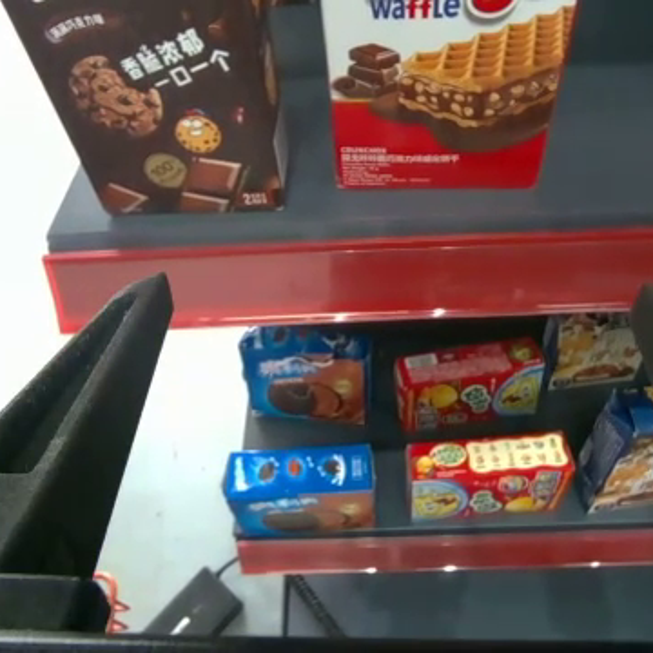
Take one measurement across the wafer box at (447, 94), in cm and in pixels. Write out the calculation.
Physical size ≈ 8.9 cm
Endpoints: (331, 94), (557, 94)
Size in pixels = 557 - 331 = 226 px
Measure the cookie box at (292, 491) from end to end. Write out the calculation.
Physical size ≈ 12.6 cm
Endpoints: (226, 496), (372, 486)
Size in pixels = sqrt((372 - 226)^2 + (496 - 486)^2) = 146 px
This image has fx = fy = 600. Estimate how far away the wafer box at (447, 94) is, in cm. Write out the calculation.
Distance = focal length * physical size / size in pixels = 600 * 8.9 / 226 = 23.6 cm
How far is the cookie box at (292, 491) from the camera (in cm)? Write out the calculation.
Distance = focal length * physical size / size in pixels = 600 * 12.6 / 146 = 51.8 cm
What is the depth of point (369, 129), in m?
0.248
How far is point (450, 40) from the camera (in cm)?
21.6
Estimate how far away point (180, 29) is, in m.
0.200
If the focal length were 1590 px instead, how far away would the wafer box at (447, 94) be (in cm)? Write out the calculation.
Distance = focal length * physical size / size in pixels = 1590 * 8.9 / 226 = 62.6 cm
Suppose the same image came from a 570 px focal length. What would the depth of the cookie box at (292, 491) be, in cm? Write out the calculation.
Distance = focal length * physical size / size in pixels = 570 * 12.6 / 146 = 49.2 cm
